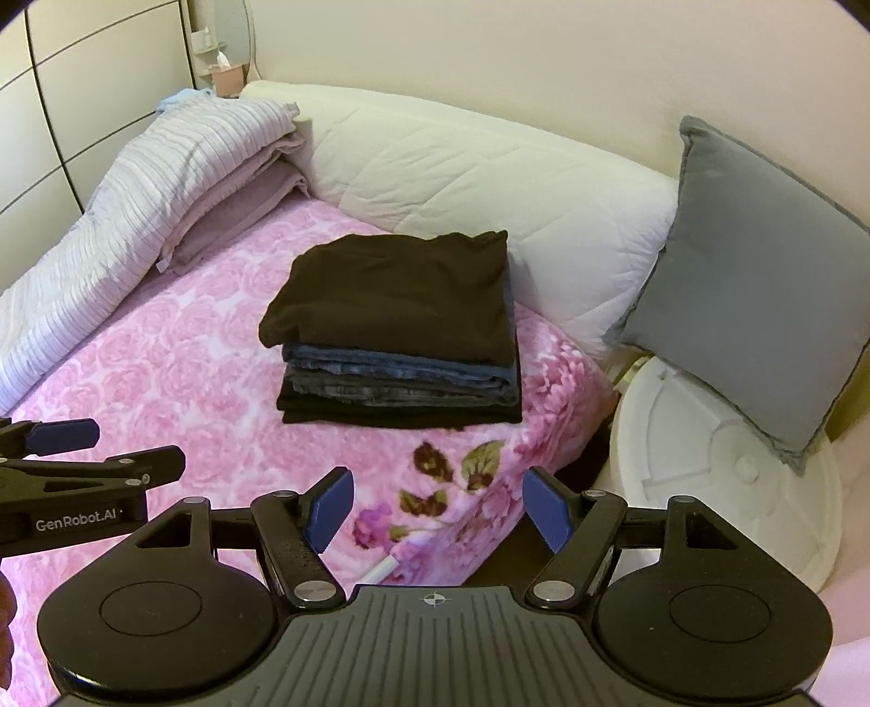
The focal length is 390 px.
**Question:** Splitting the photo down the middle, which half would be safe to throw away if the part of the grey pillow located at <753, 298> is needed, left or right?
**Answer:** left

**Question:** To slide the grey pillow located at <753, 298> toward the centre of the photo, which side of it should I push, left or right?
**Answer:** right

